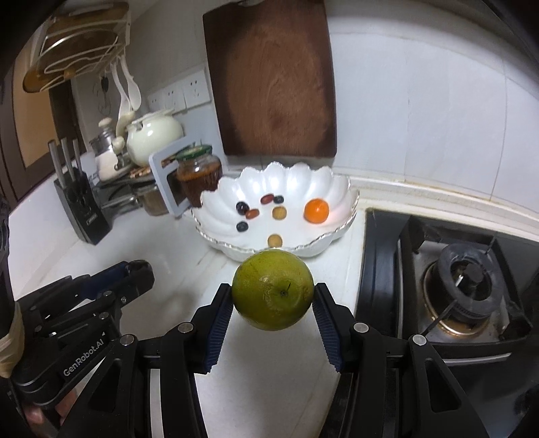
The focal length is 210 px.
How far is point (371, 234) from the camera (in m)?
0.33
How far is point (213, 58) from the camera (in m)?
0.33
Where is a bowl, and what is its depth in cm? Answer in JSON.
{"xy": [232, 192], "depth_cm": 43.4}
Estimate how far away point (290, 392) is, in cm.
16.5
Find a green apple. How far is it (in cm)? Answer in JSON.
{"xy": [274, 290], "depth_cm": 10.2}
